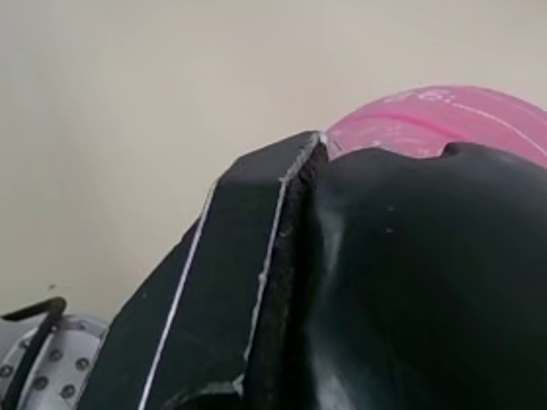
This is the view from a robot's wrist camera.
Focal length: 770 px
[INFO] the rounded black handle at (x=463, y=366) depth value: 64 millimeters
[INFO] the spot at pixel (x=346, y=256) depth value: 72 millimeters
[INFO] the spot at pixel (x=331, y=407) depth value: 66 millimeters
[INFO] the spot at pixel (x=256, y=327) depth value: 63 millimeters
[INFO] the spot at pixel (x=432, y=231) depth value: 72 millimeters
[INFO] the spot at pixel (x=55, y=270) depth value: 498 millimeters
